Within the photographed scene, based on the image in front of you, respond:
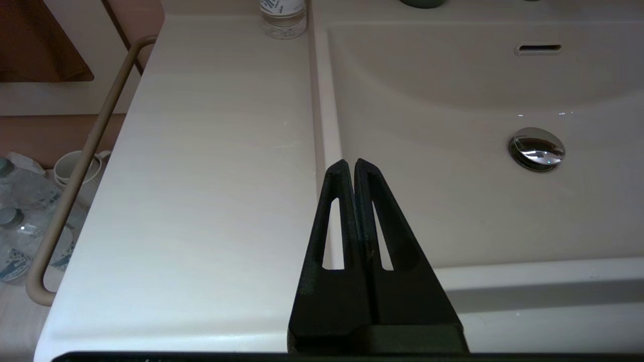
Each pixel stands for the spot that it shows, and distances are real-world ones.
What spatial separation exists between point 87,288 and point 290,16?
40.4 centimetres

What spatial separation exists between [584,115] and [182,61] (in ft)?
1.904

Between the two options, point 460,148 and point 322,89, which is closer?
point 322,89

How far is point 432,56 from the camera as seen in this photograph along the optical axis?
442 millimetres

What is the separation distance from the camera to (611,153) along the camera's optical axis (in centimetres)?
43.1

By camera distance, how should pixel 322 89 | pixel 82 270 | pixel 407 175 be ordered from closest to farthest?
pixel 82 270
pixel 322 89
pixel 407 175

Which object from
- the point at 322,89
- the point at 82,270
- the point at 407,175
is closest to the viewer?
the point at 82,270

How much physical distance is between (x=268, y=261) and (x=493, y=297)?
0.573 feet

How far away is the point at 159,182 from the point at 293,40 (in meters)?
0.295

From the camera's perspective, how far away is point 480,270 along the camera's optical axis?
0.743 ft

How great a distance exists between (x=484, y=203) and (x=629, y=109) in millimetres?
289

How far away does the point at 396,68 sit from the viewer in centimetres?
45.0

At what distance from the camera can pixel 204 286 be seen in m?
0.257

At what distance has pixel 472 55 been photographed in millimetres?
444

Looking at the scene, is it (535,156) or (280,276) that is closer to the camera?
(280,276)

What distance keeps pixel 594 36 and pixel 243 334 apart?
56.0cm

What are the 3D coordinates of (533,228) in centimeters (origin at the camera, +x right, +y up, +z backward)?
(24.7, -5.1, -37.4)

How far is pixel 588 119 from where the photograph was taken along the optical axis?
46.6 centimetres

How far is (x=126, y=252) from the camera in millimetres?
271

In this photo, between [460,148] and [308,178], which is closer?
[308,178]

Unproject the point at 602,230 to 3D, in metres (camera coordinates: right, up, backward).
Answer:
(0.325, -0.053, -0.369)

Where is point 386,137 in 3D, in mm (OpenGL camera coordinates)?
(87, 63, -433)

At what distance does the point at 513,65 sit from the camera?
0.453 metres
